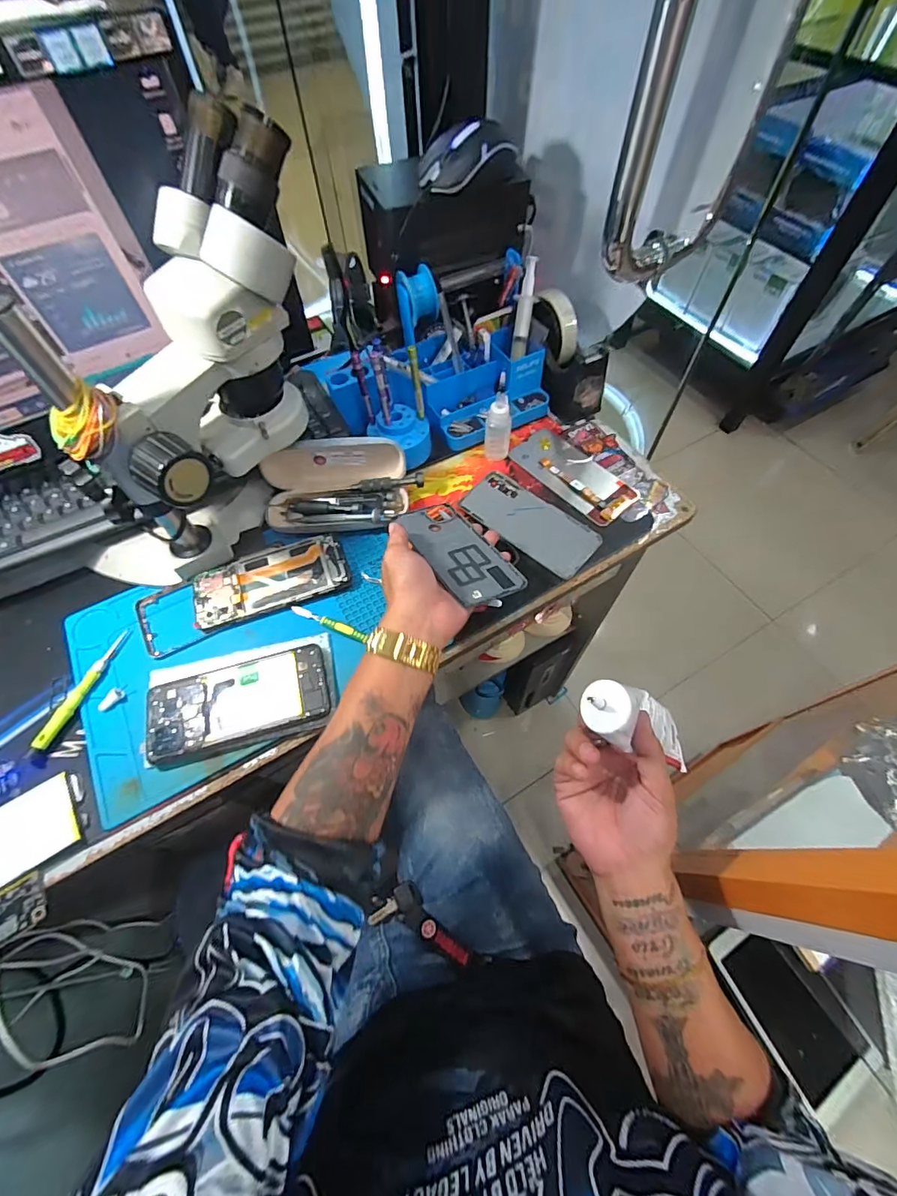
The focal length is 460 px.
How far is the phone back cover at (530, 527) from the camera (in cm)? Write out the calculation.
Edges: (473, 486), (586, 562)
Actual size across the view: about 15.7 cm
Size in pixels = sqrt((586 - 473)^2 + (562 - 486)^2) = 136 px
Depth = focal length * actual size / size in pixels = 460 * 15.7 / 136 = 53.1 cm
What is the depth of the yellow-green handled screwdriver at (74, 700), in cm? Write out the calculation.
Edges: (125, 631), (35, 754)
Actual size across the view: about 14.5 cm
Size in pixels = sqrt((125 - 35)^2 + (754 - 631)^2) = 152 px
Depth = focal length * actual size / size in pixels = 460 * 14.5 / 152 = 43.9 cm
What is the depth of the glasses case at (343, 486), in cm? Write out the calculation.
Edges: (265, 481), (407, 469)
Actual size across the view: about 15.9 cm
Size in pixels = sqrt((407 - 265)^2 + (481 - 469)^2) = 143 px
Depth = focal length * actual size / size in pixels = 460 * 15.9 / 143 = 51.1 cm
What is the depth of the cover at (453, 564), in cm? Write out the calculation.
Edges: (413, 511), (498, 602)
Actual size across the view: about 12.7 cm
Size in pixels = sqrt((498 - 413)^2 + (602 - 511)^2) = 125 px
Depth = focal length * actual size / size in pixels = 460 * 12.7 / 125 = 46.7 cm
